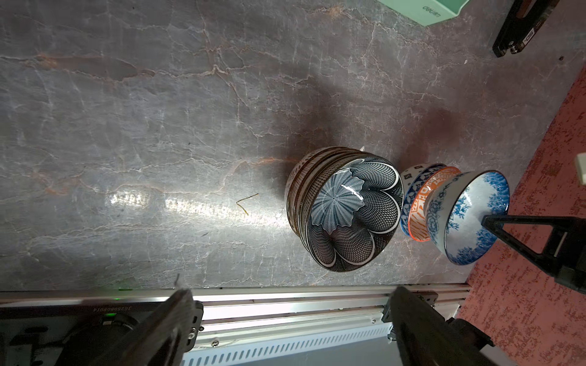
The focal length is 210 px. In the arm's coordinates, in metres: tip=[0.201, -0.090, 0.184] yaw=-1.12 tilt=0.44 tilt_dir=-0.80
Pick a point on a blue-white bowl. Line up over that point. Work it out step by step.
Blue-white bowl: at (473, 196)
Where the gripper would land: (230, 180)
Offset right in the image ≈ 0.299 m
Offset up in the image ≈ -0.030 m
Image right, in the arm's axes = (cos(yaw), sin(yaw)) = (cos(-1.12), sin(-1.12)) = (0.436, -0.900)
Image up, in the arm's axes = (-sin(yaw), cos(yaw)) = (0.900, 0.436)
Move = offset right × image right + offset up × image up = 0.299 × (0.436, -0.900) + (-0.030) × (0.900, 0.436) = (0.103, -0.282) m
Goal = tip + move = (0.201, -0.090) + (0.103, -0.282) = (0.304, -0.372) m
Distance to move = √(0.103² + (-0.282)²) = 0.300 m
Lined up already (within 0.02 m)? 0.300 ≥ 0.02, so no
